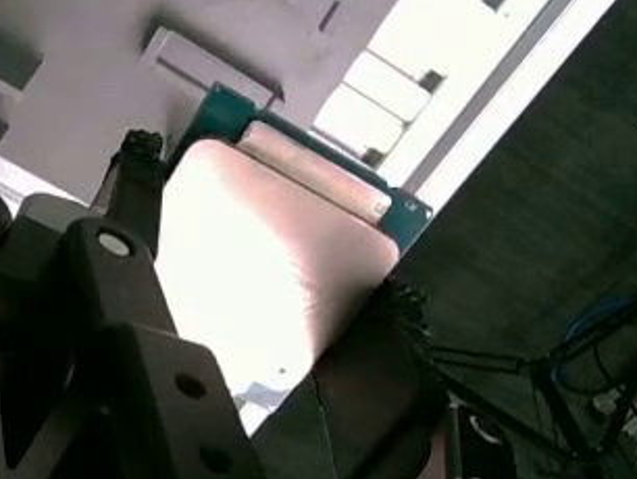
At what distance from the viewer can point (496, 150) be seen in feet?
4.266

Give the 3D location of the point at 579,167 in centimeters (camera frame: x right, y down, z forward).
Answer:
(38.8, -10.5, 132.5)

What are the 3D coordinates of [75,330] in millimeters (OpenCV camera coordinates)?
(-28, 11, 94)

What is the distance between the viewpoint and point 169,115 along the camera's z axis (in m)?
0.348

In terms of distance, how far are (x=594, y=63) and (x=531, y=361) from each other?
44.7 centimetres

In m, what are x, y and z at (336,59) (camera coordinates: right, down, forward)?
(0.006, -0.072, 0.344)

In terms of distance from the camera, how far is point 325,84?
0.348 m

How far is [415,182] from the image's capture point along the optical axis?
1.247 feet

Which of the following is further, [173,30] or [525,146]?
[525,146]

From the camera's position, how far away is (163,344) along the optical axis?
0.088 m

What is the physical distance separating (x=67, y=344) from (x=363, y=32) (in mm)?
265

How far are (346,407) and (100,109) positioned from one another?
237mm

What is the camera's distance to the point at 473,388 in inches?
55.32

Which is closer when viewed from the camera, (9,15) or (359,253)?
(359,253)

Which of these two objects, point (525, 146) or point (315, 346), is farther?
point (525, 146)

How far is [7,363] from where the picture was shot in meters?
0.103

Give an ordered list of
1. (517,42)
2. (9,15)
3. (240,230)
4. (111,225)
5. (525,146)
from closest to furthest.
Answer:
(111,225), (240,230), (9,15), (517,42), (525,146)

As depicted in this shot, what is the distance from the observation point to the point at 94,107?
0.343 m

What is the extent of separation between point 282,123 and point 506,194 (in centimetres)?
123.0

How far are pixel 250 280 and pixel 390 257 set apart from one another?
0.96 inches

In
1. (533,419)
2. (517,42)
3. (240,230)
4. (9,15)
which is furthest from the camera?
(533,419)

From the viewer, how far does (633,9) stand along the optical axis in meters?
1.221
